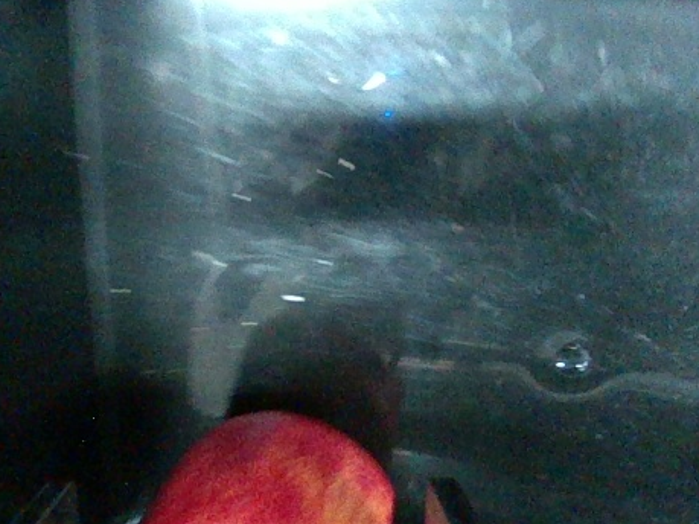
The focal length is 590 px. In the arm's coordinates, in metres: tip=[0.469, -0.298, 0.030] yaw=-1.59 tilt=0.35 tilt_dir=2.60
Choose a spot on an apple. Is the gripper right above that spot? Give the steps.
Apple: at (265, 501)
Spot straight below the gripper: (255, 493)
Gap right in the picture ≈ 0.006 m
Gap up in the picture ≈ 0.008 m
Picture right, in the arm's axes = (cos(yaw), sin(yaw)) = (cos(-1.59), sin(-1.59)) = (-0.019, -1.000)
Picture up, in the arm's axes = (-sin(yaw), cos(yaw)) = (1.000, -0.019)
Move = gap right × picture right + gap up × picture up = 0.006 × (-0.019, -1.000) + 0.008 × (1.000, -0.019) = (0.008, -0.006) m
Goal = tip + move = (0.469, -0.298) + (0.008, -0.006) = (0.477, -0.304) m
Length of the move = √(0.008² + (-0.006)²) = 0.010 m
Lined up (within 0.02 m)? 0.010 < 0.02, so yes
